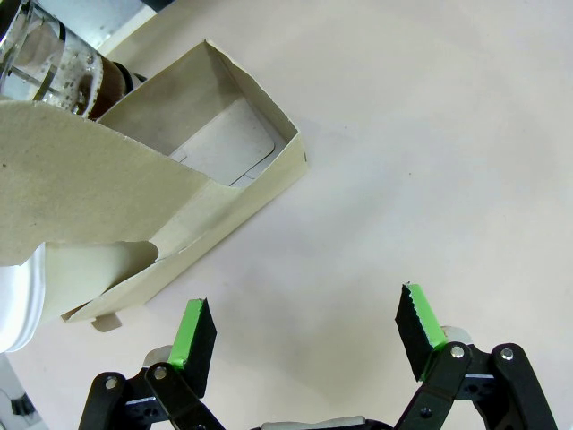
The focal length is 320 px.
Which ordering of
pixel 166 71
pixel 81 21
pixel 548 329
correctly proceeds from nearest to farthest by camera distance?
pixel 166 71 < pixel 548 329 < pixel 81 21

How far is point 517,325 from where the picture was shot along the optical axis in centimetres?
21.1

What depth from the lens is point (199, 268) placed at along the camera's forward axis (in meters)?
0.250

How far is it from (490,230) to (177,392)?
0.240 m

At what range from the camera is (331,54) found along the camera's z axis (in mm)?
245

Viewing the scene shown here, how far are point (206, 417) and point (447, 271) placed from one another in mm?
209

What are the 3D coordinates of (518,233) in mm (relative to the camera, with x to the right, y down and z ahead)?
(188, 11, 215)

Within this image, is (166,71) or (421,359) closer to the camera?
(421,359)

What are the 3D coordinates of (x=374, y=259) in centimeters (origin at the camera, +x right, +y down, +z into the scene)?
(6.5, 2.9, 23.2)

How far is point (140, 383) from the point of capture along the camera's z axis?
0.087 meters

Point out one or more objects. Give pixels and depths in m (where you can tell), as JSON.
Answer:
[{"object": "drink", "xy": [106, 86], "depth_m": 0.196}, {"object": "carrier", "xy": [224, 192]}, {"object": "glass pot", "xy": [44, 50]}]

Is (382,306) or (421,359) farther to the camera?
(382,306)

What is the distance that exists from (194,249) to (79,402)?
0.247m

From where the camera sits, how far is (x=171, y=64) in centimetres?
16.6

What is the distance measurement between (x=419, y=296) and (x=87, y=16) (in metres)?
2.117

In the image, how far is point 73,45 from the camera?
16.3cm

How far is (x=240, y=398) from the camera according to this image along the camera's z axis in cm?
23.9

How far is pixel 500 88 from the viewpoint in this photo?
8.77 inches
